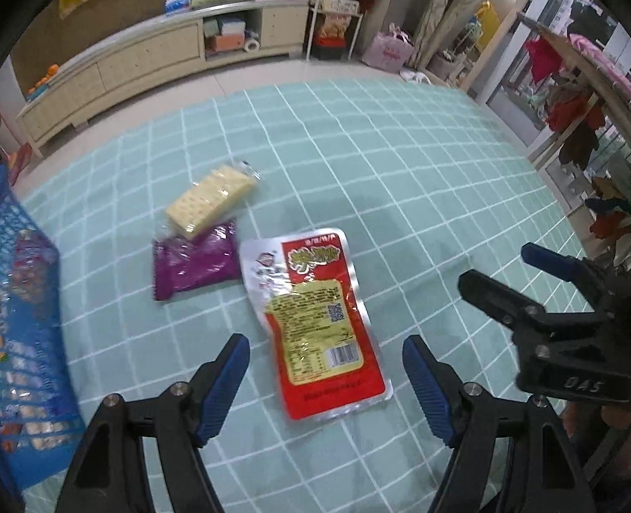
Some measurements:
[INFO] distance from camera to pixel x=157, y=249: 0.183 m
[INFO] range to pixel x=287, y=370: 0.158 m
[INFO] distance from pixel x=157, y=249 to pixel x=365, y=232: 0.182 m
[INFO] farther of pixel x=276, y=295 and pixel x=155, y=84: pixel x=155, y=84
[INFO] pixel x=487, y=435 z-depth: 0.045 m
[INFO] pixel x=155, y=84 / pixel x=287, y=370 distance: 1.516 m
